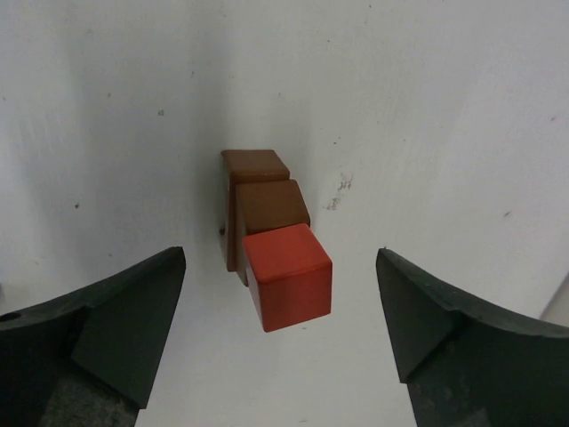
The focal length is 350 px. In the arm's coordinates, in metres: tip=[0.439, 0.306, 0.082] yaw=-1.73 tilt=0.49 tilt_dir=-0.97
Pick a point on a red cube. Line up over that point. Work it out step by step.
Red cube: pixel (289, 266)
Going straight down, the gripper lands at: (278, 255)
Error right in the picture ≈ -0.001 m
Error up in the picture ≈ 0.007 m (measured parallel to the ground, though from here the point appears below the landing spot)
Picture right, in the arm's axes = (cos(yaw), sin(yaw)) = (cos(-1.73), sin(-1.73)) = (-0.159, -0.987)
Picture up, in the arm's axes = (-sin(yaw), cos(yaw)) = (0.987, -0.159)
Move = error right * picture right + error up * picture up = -0.001 * (-0.159, -0.987) + 0.007 * (0.987, -0.159) = (0.007, 0.000) m
Target = tip + move = (0.439, 0.306) + (0.007, 0.000) = (0.446, 0.306) m
Distance to move = sqrt(0.007^2 + 0.000^2) = 0.007 m
Lined up before moving (within 0.02 m)? 0.007 < 0.02, so yes
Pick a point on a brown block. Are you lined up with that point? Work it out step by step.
Brown block: pixel (244, 165)
Going straight down, the gripper lands at: (278, 255)
Error right in the picture ≈ -0.003 m
Error up in the picture ≈ 0.025 m
Picture right, in the arm's axes = (cos(yaw), sin(yaw)) = (cos(-1.73), sin(-1.73)) = (-0.159, -0.987)
Picture up, in the arm's axes = (-sin(yaw), cos(yaw)) = (0.987, -0.159)
Move = error right * picture right + error up * picture up = -0.003 * (-0.159, -0.987) + 0.025 * (0.987, -0.159) = (0.025, -0.001) m
Target = tip + move = (0.439, 0.306) + (0.025, -0.001) = (0.464, 0.305) m
Distance to move = sqrt(0.025^2 + (-0.001)^2) = 0.025 m
Lined up (within 0.02 m)? 0.025 >= 0.02, so no
